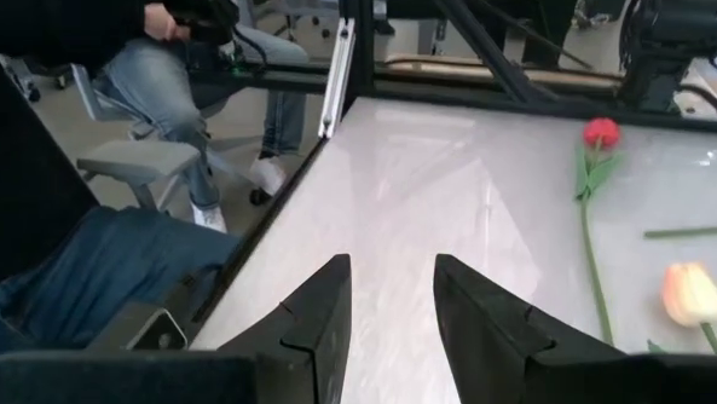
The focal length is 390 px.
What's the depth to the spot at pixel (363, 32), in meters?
0.50 m.
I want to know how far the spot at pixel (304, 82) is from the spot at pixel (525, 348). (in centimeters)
55 cm.
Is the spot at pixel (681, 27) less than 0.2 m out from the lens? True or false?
False.
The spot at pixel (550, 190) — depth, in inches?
15 in.
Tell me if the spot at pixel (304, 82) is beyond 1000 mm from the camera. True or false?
False.
